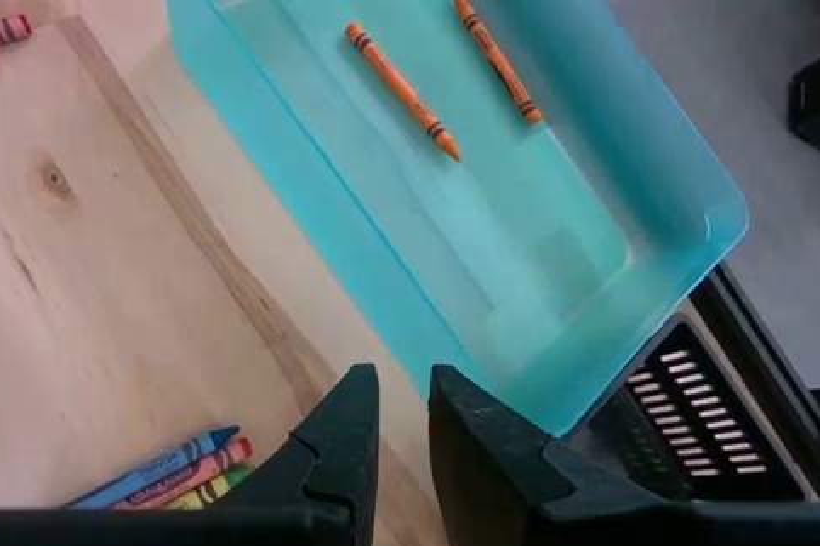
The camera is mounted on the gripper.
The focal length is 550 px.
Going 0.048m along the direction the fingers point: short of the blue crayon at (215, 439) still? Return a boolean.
True
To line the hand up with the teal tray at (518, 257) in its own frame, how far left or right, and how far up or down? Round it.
Go 0.07m right and 0.03m down.
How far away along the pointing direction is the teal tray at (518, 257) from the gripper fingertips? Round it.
Approximately 0.19m.
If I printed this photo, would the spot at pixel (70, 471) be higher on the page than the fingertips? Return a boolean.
False.
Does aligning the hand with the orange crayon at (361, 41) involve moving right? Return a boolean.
False
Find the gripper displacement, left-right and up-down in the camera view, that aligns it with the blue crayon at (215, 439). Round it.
About 0.07m left and 0.07m down.
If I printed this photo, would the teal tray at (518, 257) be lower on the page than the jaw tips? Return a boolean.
False.
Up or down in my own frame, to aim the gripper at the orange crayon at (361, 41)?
Move the gripper up.
